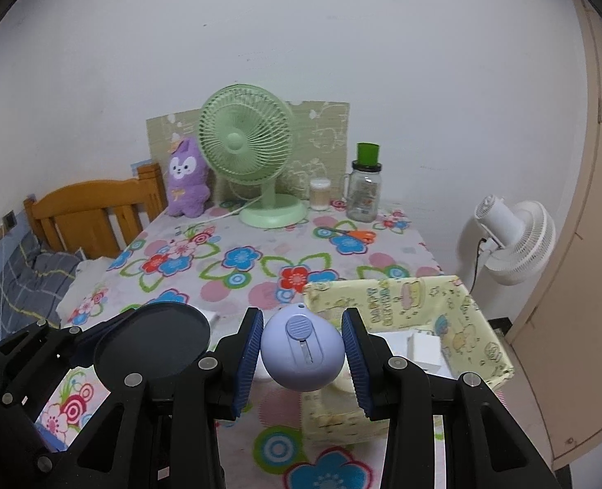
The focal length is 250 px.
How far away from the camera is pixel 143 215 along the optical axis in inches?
29.83

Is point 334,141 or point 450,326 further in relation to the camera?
point 334,141

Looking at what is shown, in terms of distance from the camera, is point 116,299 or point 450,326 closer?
point 450,326

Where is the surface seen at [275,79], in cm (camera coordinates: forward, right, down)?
(55.3, -6.5, -43.0)

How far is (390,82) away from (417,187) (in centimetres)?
31.9

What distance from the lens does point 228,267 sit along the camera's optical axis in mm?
456

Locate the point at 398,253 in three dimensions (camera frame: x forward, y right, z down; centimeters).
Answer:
(48.8, 19.9, 1.8)

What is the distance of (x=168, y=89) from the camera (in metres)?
0.554

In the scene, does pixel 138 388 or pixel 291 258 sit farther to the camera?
pixel 291 258

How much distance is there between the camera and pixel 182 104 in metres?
0.583

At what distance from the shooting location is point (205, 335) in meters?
0.124

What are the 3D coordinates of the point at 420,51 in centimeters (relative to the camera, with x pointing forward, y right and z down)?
(47.7, 32.1, -52.4)

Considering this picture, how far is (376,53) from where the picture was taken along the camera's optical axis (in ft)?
1.635

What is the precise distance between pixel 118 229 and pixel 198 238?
1.717 ft

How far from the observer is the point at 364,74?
0.535m

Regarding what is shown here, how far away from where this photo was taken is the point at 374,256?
18.85 inches

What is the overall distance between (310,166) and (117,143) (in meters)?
0.648

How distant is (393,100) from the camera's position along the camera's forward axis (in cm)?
56.6

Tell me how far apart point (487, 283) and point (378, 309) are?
0.968 meters

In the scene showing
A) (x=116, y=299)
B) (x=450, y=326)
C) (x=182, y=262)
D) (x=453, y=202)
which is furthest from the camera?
(x=453, y=202)

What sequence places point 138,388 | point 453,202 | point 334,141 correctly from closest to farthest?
point 138,388
point 334,141
point 453,202

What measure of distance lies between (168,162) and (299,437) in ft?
2.515

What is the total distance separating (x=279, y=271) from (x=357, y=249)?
0.550 feet
